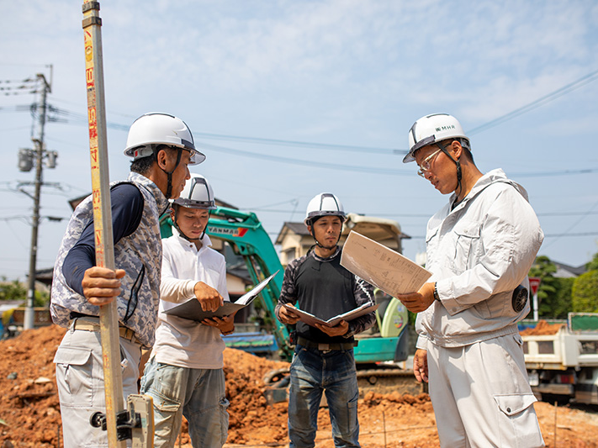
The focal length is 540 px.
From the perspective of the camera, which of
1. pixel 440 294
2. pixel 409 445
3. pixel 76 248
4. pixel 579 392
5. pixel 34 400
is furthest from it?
pixel 579 392

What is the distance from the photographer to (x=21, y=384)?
816cm

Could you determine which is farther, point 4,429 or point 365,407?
point 365,407

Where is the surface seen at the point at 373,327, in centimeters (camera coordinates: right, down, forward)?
(133, 183, 946)

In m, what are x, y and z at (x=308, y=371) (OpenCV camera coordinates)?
(0.07, 1.10, 3.97)

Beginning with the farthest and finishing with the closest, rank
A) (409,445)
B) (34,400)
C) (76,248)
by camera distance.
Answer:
(34,400), (409,445), (76,248)

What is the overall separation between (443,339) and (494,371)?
12.3 inches

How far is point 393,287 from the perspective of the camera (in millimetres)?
2771

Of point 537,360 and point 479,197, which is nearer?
point 479,197

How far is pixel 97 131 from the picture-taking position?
193 centimetres

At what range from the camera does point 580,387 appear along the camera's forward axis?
9373 millimetres

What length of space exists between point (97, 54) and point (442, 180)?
75.4 inches

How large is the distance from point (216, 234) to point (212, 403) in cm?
505

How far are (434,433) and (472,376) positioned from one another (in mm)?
4143

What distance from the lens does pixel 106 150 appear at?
1959mm

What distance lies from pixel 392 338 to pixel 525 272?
669 cm

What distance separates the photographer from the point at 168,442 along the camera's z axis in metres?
3.34

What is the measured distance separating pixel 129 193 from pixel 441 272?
1.65 m

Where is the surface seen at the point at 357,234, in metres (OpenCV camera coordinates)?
(0.30, 0.06, 2.71)

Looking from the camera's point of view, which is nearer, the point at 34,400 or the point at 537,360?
the point at 34,400

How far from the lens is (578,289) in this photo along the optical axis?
26.8m

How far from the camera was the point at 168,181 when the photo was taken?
2.73m

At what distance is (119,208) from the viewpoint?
7.38ft
